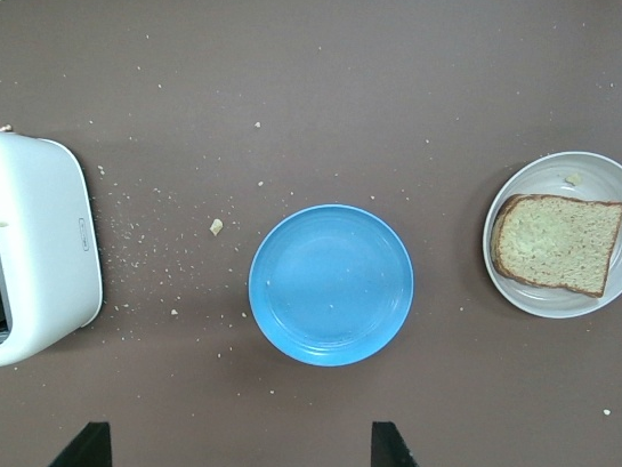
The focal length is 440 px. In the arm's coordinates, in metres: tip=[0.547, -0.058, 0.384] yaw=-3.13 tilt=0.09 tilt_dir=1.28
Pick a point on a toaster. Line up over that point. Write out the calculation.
Toaster: at (5, 193)
Where the gripper would land: (271, 259)
Error right in the picture: about -0.227 m
Error up in the picture: about 0.088 m
Picture right, in the arm's axes = (cos(yaw), sin(yaw)) = (cos(-3.13), sin(-3.13)) = (-1.000, -0.012)
Picture up, in the arm's axes = (-sin(yaw), cos(yaw)) = (0.012, -1.000)
Move = error right * picture right + error up * picture up = -0.227 * (-1.000, -0.012) + 0.088 * (0.012, -1.000) = (0.228, -0.085) m
Goal = tip + move = (0.547, -0.058) + (0.228, -0.085) = (0.775, -0.143) m
Length of the move = sqrt(0.228^2 + (-0.085)^2) = 0.243 m
Already lined up (within 0.02 m)? 0.243 >= 0.02, so no
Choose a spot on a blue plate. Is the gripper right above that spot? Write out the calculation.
Blue plate: at (331, 276)
Where the gripper would land: (271, 259)
Error right in the picture: about 0.073 m
Error up in the picture: about -0.023 m
Picture right, in the arm's axes = (cos(yaw), sin(yaw)) = (cos(-3.13), sin(-3.13)) = (-1.000, -0.012)
Picture up, in the arm's axes = (-sin(yaw), cos(yaw)) = (0.012, -1.000)
Move = error right * picture right + error up * picture up = 0.073 * (-1.000, -0.012) + (-0.023) * (0.012, -1.000) = (-0.073, 0.022) m
Goal = tip + move = (0.547, -0.058) + (-0.073, 0.022) = (0.474, -0.036) m
Length of the move = sqrt((-0.073)^2 + 0.022^2) = 0.076 m
Lined up (within 0.02 m)? 0.076 >= 0.02, so no
